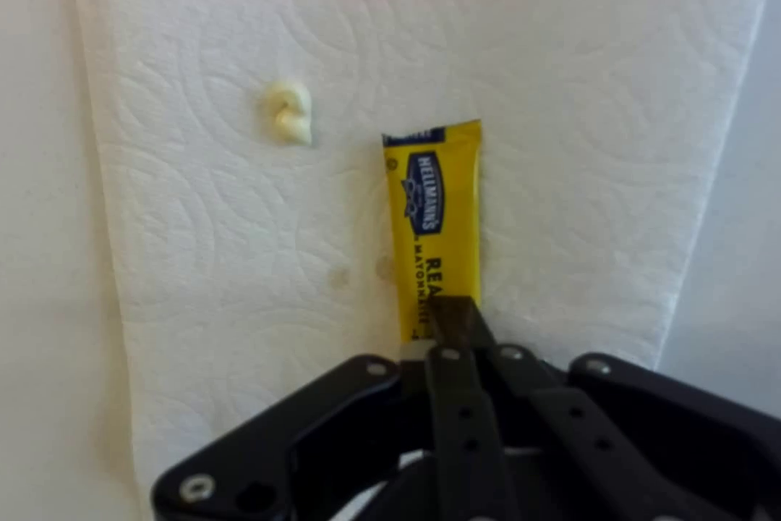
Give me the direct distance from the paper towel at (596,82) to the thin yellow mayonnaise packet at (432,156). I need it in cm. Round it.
5 centimeters
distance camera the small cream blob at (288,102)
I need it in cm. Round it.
15 centimeters
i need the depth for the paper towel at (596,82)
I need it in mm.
142 millimeters
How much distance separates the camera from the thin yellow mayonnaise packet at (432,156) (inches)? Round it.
6 inches
